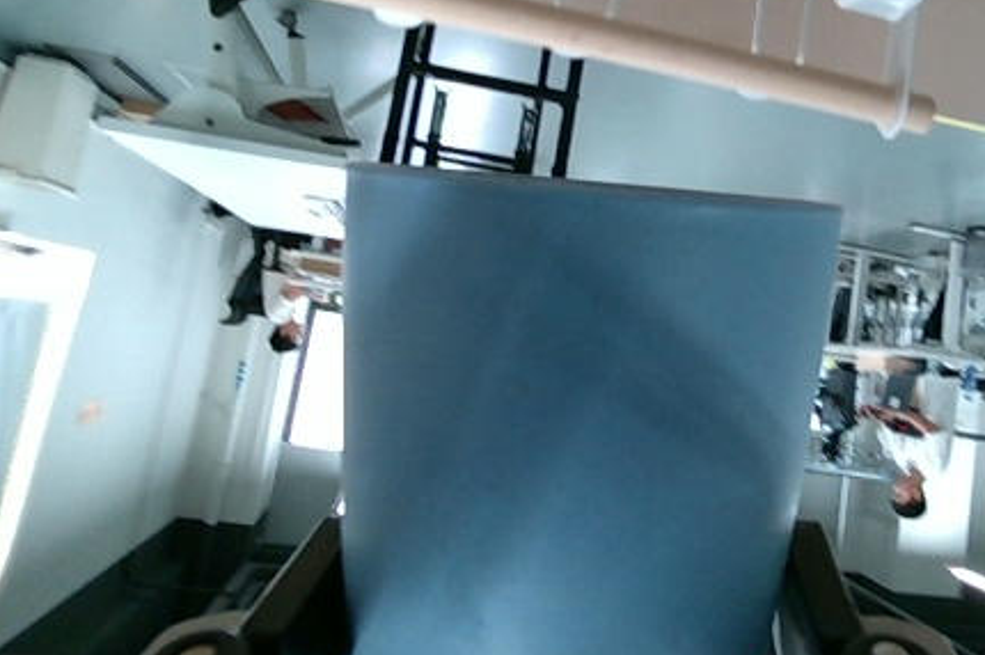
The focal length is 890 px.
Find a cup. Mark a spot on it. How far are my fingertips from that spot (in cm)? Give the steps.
Where the fingertips would meet: at (572, 549), depth ≈ 16.4 cm
Cup: at (578, 443), depth ≈ 10.8 cm
Forward = object depth - fingertip depth = 10.8 - 16.4 = -5.6 cm
Right of the fingertips ≈ 0.4 cm
Down from the fingertips ≈ -3.4 cm
Distance = √(forward² + right² + down²) = √((-5.6)² + 0.4² + (-3.4)²) = 6.6 cm
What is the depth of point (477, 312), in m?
0.11
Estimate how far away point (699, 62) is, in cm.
29.3
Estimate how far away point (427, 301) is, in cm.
10.7
